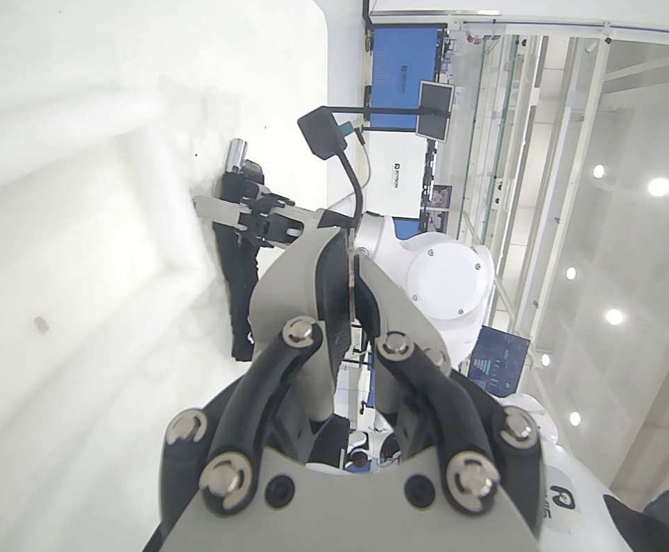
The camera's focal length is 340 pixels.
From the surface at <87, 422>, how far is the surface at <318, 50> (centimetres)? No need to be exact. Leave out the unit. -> 72
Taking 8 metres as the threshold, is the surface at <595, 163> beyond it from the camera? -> No.
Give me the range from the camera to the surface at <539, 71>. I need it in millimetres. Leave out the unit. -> 4184
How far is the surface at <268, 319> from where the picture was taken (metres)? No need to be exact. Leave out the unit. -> 0.11
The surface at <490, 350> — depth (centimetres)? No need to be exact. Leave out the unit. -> 527
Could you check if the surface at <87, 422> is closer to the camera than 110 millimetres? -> No.
